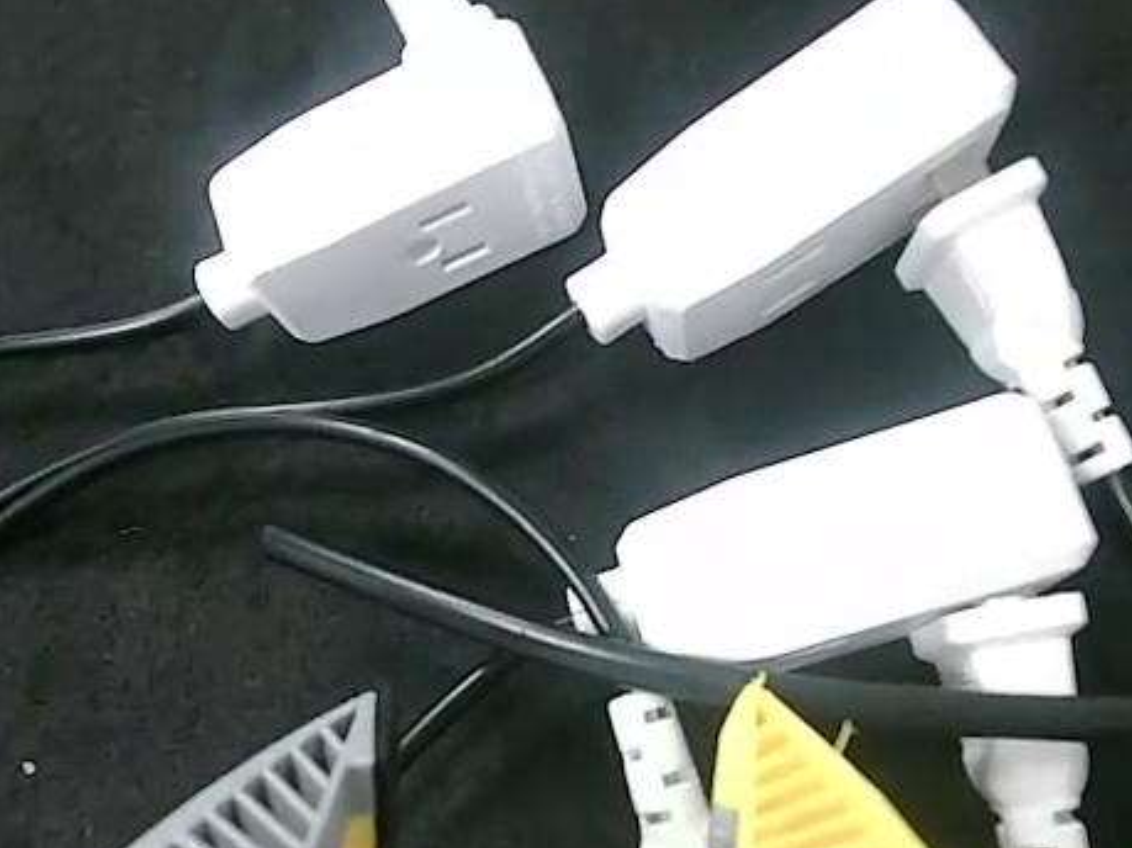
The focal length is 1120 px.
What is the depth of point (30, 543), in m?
0.176
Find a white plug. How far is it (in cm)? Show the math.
Location: (427, 176)
Edges: (220, 227), (541, 74)
Apparent span = √((541 - 220)² + (227 - 74)²) = 356 px
Actual span ≈ 4.6 cm
Distance from the camera = focal length · actual span / apparent span = 1120 · 4.6 / 356 = 14.5 cm
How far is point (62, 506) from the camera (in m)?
0.176
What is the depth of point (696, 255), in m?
0.136
